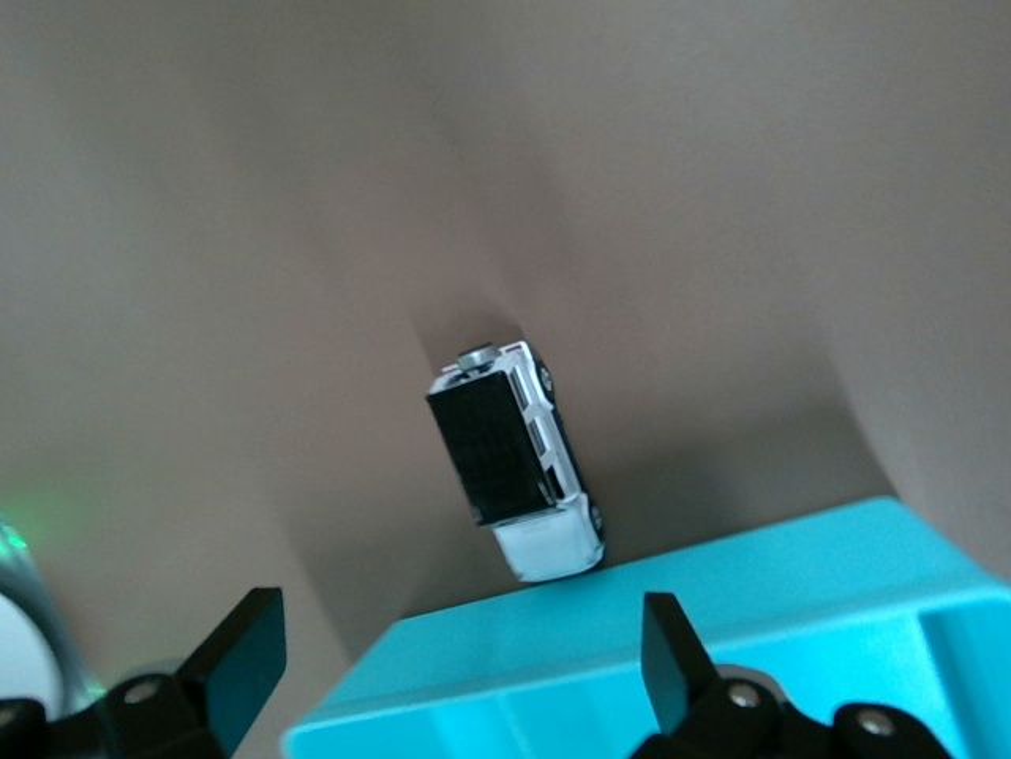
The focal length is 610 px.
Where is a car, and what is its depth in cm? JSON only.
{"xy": [493, 407], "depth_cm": 26.1}
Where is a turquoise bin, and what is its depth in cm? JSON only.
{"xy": [847, 601], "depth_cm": 19.9}
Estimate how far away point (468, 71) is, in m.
0.28
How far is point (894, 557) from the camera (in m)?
0.22
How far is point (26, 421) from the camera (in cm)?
37.9
